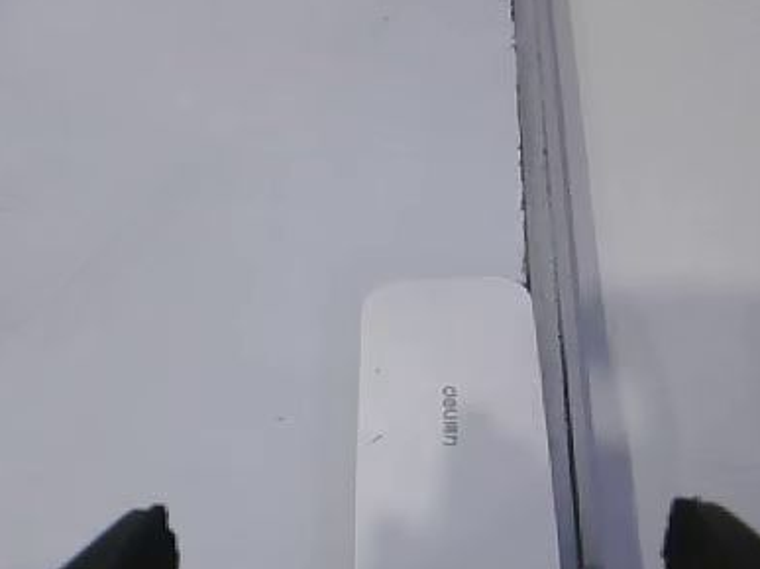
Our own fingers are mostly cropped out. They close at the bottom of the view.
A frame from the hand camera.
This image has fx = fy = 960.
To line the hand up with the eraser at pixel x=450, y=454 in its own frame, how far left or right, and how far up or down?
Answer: right by 0.014 metres; down by 0.084 metres
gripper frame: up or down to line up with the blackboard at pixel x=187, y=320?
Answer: down
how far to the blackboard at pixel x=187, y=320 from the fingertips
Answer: 0.281 metres
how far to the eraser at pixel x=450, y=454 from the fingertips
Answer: 0.192 metres
